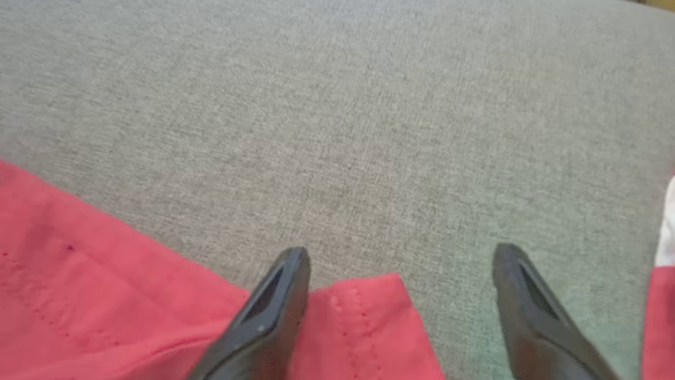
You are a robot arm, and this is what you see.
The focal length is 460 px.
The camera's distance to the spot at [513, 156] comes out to 6.0 in.
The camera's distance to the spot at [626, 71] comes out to 7.4 in.
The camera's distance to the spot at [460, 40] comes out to 7.8 in.
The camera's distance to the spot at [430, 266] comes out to 5.0 in.
